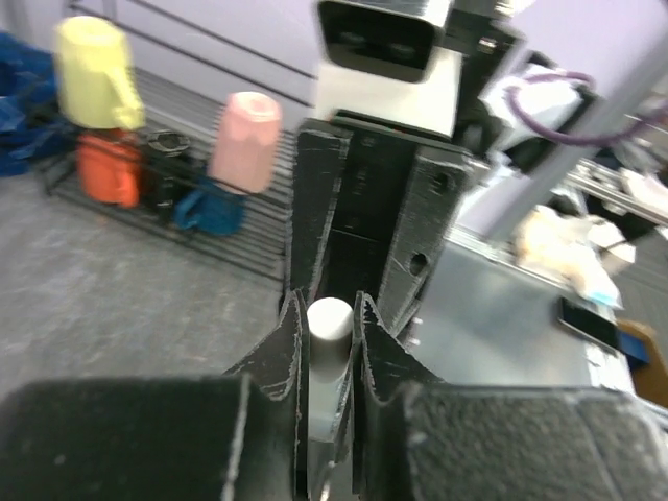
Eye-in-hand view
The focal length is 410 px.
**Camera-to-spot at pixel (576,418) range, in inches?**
1.3

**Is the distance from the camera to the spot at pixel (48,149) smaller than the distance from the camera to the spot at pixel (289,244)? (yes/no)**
no

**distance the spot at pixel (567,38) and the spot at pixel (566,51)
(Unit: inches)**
0.7

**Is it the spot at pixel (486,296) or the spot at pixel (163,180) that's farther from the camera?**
spot at pixel (486,296)

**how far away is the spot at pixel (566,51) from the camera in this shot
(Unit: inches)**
23.3

